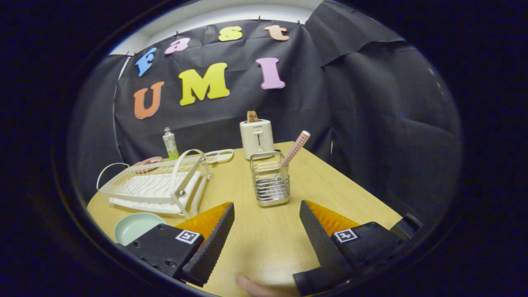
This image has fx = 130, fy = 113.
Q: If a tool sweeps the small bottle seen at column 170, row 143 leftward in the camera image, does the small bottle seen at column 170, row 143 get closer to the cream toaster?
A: no
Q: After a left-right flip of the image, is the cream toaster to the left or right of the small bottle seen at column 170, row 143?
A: left
